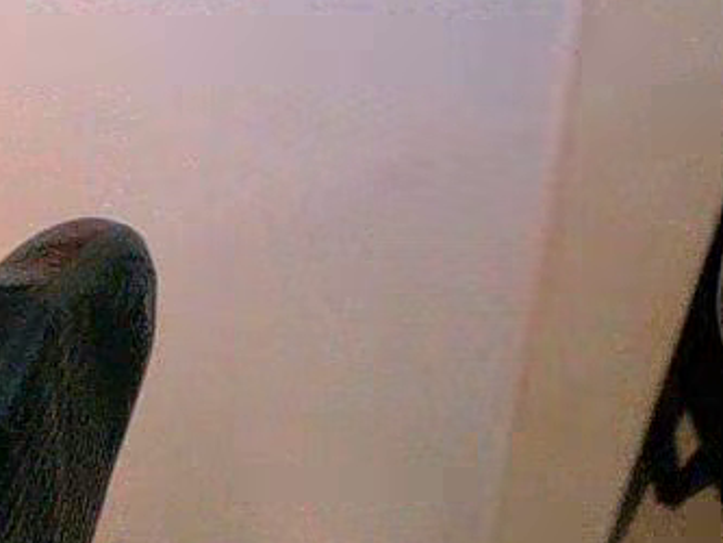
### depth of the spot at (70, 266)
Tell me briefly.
About 3.3 inches.

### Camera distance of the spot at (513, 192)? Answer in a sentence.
The depth is 18.7 inches.

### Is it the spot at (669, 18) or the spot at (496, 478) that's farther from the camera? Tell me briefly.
Probably the spot at (496, 478).

